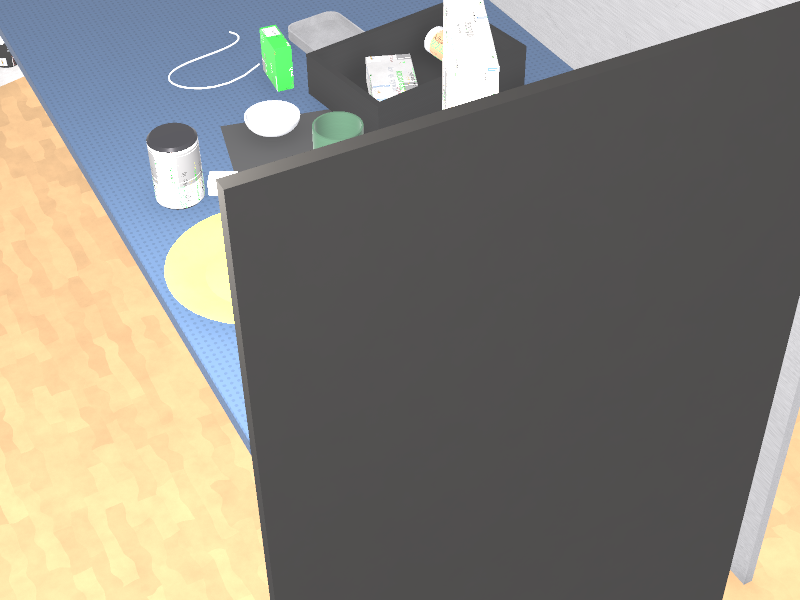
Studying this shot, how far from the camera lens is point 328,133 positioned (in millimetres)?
1931

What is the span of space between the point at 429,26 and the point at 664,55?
2.770 ft

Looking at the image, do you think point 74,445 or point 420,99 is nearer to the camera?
point 420,99

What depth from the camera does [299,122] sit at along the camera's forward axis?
209.1cm

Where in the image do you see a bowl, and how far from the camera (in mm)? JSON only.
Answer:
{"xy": [272, 118], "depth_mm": 2093}

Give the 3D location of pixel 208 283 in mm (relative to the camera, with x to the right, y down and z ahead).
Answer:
(-264, -23, 1785)

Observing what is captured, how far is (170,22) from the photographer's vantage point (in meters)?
2.343

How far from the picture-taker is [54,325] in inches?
119.87

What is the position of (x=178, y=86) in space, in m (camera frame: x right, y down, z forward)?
(-0.372, -0.359, 2.176)

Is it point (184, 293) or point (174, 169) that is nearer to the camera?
point (184, 293)

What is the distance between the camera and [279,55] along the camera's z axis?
2.120 m

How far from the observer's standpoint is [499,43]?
2.158m

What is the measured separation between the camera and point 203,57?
2.247 meters

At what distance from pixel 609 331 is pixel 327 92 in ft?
2.216

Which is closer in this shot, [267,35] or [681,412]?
[681,412]

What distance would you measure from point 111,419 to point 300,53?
99.6cm

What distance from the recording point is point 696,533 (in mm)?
2157

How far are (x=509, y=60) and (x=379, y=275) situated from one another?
0.795 metres
